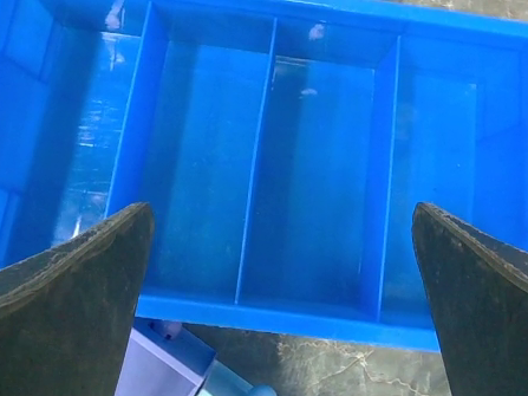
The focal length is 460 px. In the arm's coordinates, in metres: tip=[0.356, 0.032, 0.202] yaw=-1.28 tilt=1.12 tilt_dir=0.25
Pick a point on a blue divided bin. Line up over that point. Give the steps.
Blue divided bin: pixel (282, 122)
Spot straight below the gripper: (266, 245)
Offset right in the image ≈ 0.012 m
Offset up in the image ≈ 0.089 m
Image right, in the arm's axes = (cos(yaw), sin(yaw)) = (cos(-1.28), sin(-1.28)) = (0.287, -0.958)
Image up, in the arm's axes = (-sin(yaw), cos(yaw)) = (0.958, 0.287)
Move = offset right · image right + offset up · image up = 0.012 · (0.287, -0.958) + 0.089 · (0.958, 0.287) = (0.089, 0.014) m
Goal = tip + move = (0.356, 0.032) + (0.089, 0.014) = (0.445, 0.046) m
Length of the move = √(0.089² + 0.014²) = 0.090 m
Already lined up (within 0.02 m)? 0.090 ≥ 0.02, so no
